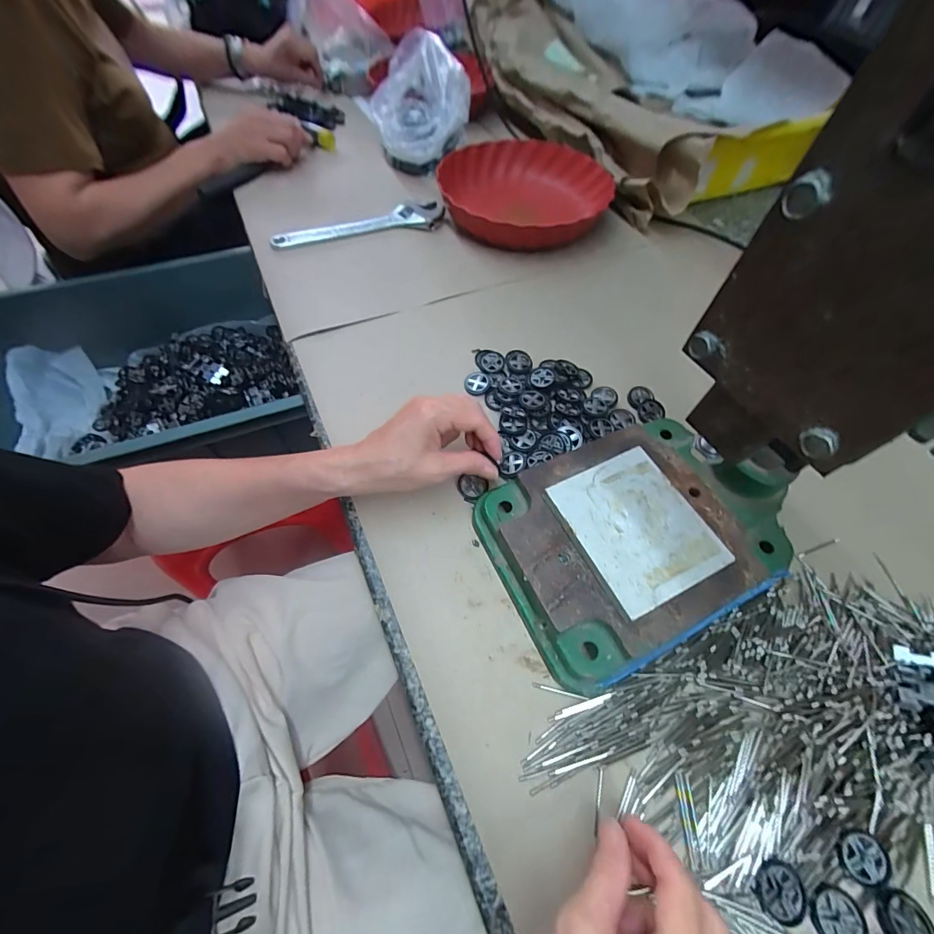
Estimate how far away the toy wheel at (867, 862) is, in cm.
23.6
